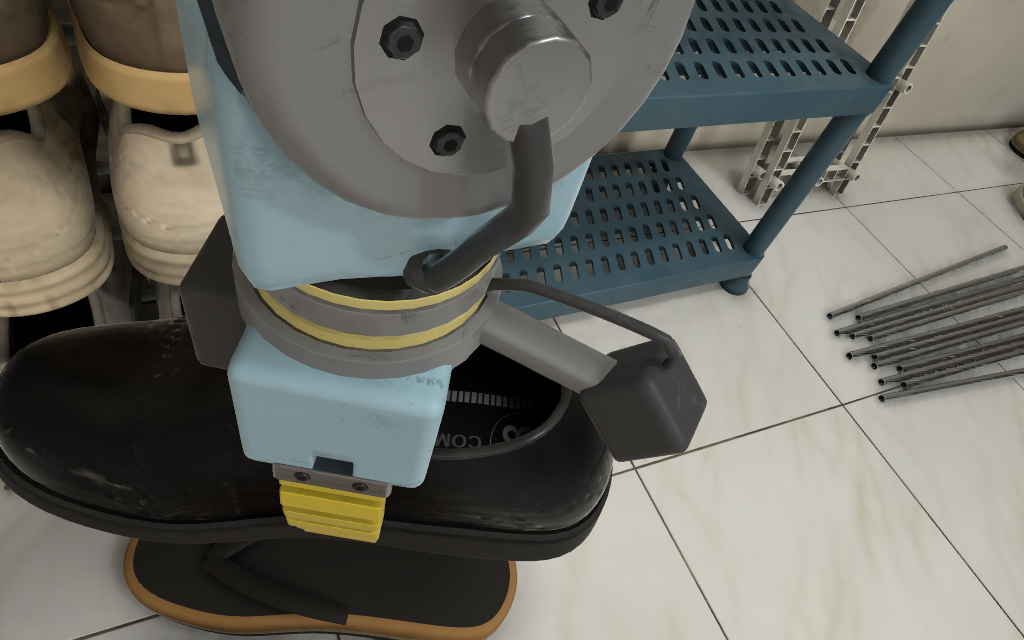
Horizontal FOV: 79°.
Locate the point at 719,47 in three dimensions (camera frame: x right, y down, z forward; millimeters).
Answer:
(188, -247, 566)

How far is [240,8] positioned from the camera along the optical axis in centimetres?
6.9

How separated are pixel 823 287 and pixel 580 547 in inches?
21.56

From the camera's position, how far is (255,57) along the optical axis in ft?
0.24

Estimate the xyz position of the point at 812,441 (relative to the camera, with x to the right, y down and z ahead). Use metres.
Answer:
(0.332, 0.134, 0.691)

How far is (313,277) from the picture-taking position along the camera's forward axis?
0.12 metres

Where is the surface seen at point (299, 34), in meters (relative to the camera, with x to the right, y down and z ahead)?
(-0.024, -0.033, 0.072)

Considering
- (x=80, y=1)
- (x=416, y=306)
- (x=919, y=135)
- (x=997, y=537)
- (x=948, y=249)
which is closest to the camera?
(x=416, y=306)

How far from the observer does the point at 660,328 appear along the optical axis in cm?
74.7

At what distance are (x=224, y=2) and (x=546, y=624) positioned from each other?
52.2 cm

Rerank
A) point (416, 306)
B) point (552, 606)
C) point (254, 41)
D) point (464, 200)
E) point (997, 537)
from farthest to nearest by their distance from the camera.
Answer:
point (997, 537), point (552, 606), point (416, 306), point (464, 200), point (254, 41)

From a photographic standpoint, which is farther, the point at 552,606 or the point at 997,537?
the point at 997,537

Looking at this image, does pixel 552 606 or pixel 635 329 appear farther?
pixel 552 606

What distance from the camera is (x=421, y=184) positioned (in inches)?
3.85

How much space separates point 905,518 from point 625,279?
38.3 cm

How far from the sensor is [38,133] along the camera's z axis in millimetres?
340

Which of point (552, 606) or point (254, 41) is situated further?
point (552, 606)

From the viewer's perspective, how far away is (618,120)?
4.16 inches

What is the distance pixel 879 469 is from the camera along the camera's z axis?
688 millimetres

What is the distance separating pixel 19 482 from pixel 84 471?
0.04m

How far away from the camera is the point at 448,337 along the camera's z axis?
0.506 feet

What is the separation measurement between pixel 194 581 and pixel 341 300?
1.344ft

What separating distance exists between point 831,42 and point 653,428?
641mm
